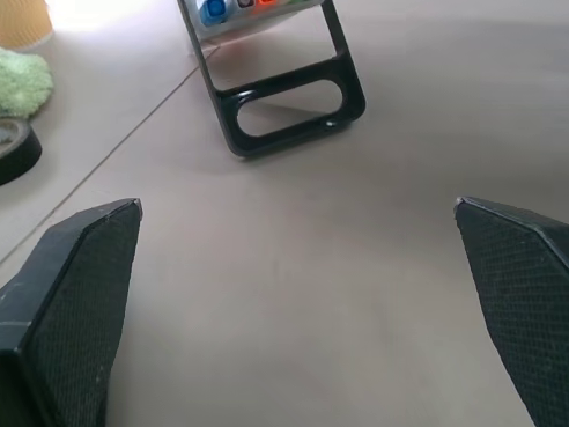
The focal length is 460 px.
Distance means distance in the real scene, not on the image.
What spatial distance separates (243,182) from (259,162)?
0.054ft

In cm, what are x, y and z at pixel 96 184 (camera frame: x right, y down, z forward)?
(-10.1, -1.6, 23.9)

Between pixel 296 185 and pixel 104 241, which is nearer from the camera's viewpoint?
pixel 104 241

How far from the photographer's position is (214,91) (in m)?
0.23

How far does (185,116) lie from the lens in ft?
0.90

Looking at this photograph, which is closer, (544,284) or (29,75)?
(544,284)

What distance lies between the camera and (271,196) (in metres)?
0.22

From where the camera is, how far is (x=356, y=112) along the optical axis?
23.8 cm

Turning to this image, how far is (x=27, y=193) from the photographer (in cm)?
23.9

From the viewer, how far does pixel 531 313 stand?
0.08 meters

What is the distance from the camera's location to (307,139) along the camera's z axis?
0.807 feet

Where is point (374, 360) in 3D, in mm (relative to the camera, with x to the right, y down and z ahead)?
(29, 48, 155)

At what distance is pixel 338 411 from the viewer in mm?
144

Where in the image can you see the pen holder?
(270, 41)

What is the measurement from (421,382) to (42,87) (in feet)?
0.93

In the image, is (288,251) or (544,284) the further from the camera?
(288,251)

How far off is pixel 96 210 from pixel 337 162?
158 millimetres

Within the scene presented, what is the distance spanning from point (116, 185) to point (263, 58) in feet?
0.45
